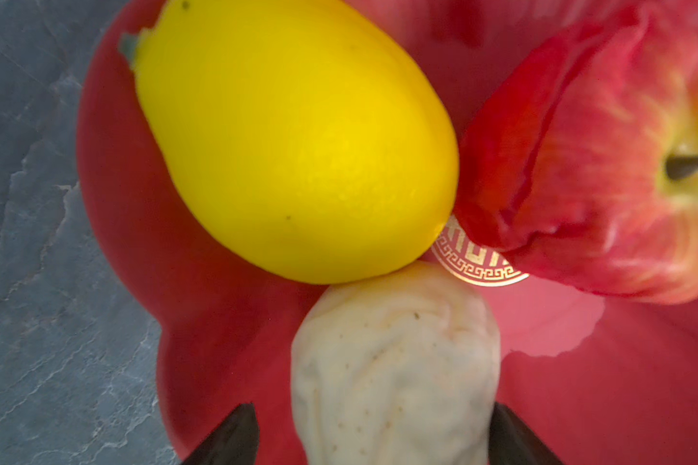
If sunlight bounced off a mirror at the cream lumpy fruit at column 394, row 341 and landed on the red apple, which way in the frame would the reflected light travel, right or left?

right

Would shifting the gripper to the right, as the camera sees it, shrink its sideways misalignment with the gold emblem?

yes

To help a person at the camera spot the yellow lemon, should I tell them it's right or left of the red apple?

left

Moving a pointer leftward across the image, is the yellow lemon reached after the gold emblem?

yes

